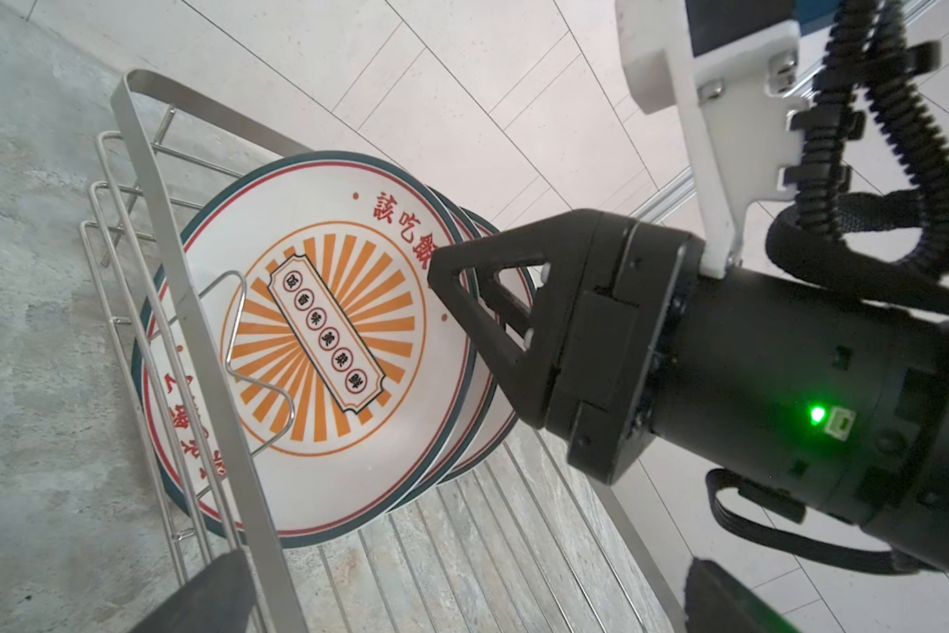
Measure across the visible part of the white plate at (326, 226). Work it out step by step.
True size ≈ 17.2 cm
Edge pixels: (294, 158), (404, 494)
Size in pixels = √((404 - 294)² + (494 - 158)²) = 354 px
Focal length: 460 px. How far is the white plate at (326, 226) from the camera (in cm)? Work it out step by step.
Distance = focal length × true size / size in pixels = 460 × 17.2 / 354 = 22.4 cm
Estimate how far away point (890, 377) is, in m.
0.110
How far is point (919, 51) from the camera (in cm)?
10.6
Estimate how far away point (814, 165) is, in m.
0.119
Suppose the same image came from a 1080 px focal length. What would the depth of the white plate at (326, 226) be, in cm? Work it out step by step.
Distance = focal length × true size / size in pixels = 1080 × 17.2 / 354 = 52.5 cm
